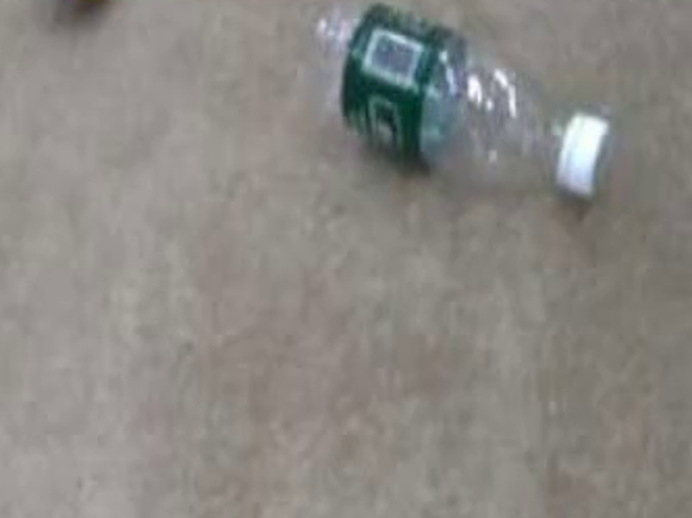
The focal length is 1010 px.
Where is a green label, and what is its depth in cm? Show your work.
Location: (395, 48)
Edges: (346, 67), (424, 91)
Apparent size = sqrt((424 - 346)**2 + (91 - 67)**2) = 82 px
Physical size ~ 4.6 cm
Distance from the camera = focal length * physical size / apparent size = 1010 * 4.6 / 82 = 56.7 cm
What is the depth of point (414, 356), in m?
0.528
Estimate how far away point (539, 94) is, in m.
0.622
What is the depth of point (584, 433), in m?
0.478
